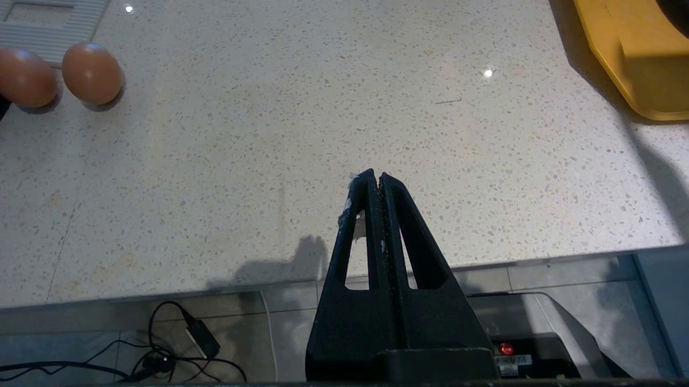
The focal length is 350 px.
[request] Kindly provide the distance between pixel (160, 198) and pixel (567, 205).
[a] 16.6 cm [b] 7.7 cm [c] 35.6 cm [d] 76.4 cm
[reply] c
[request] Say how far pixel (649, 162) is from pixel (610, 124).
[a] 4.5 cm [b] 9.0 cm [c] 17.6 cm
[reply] a
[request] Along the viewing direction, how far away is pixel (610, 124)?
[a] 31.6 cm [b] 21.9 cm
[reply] a
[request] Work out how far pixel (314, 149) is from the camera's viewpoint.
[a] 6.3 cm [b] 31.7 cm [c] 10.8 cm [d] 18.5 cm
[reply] b
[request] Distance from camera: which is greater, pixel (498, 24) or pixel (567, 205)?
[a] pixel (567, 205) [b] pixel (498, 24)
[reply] b
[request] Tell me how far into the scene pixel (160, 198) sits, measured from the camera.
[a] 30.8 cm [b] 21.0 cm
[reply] a
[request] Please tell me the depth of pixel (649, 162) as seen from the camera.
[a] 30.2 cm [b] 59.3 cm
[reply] a
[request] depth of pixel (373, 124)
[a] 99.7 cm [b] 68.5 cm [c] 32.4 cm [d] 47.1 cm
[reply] c
